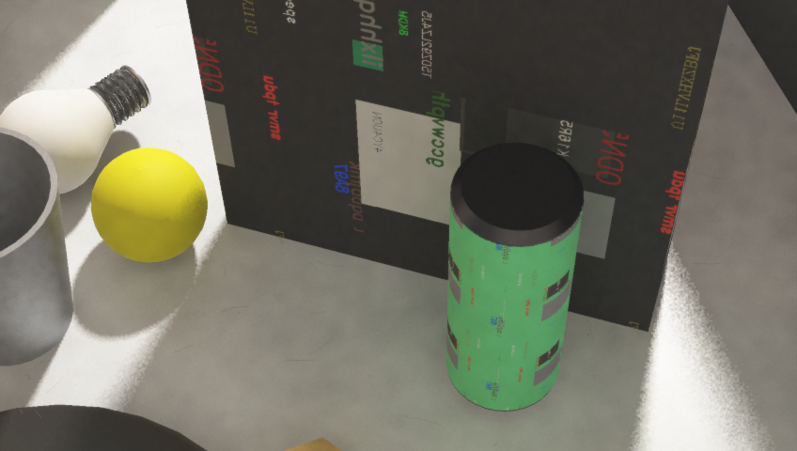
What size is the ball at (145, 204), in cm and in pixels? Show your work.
True size ≈ 5.5 cm
Edges: (91, 204), (207, 204)
Size in the image = 207 − 91 = 116 px
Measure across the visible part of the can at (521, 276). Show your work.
True size ≈ 5.1 cm
Edges: (449, 274), (572, 279)
Size in the image = √((572 − 449)² + (279 − 274)²) = 123 px
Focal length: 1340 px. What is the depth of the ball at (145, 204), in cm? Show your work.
Depth = focal length × true size / size in the image = 1340 × 5.5 / 116 = 63.5 cm
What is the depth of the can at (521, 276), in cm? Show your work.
Depth = focal length × true size / size in the image = 1340 × 5.1 / 123 = 55.6 cm
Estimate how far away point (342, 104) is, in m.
0.590
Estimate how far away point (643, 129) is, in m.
0.542
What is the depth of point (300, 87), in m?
0.590
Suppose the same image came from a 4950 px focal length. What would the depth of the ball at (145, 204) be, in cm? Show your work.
Depth = focal length × true size / size in the image = 4950 × 5.5 / 116 = 234.7 cm
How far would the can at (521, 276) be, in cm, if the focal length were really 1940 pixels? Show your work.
Depth = focal length × true size / size in the image = 1940 × 5.1 / 123 = 80.4 cm
